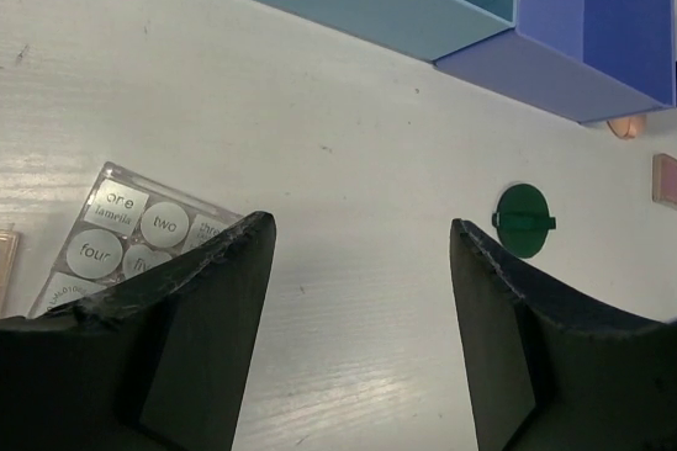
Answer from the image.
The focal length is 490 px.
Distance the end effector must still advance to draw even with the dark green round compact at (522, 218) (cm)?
About 11.2 cm along the axis.

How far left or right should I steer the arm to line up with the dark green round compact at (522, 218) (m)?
0.107 m to the right to line up with the dark green round compact at (522, 218).

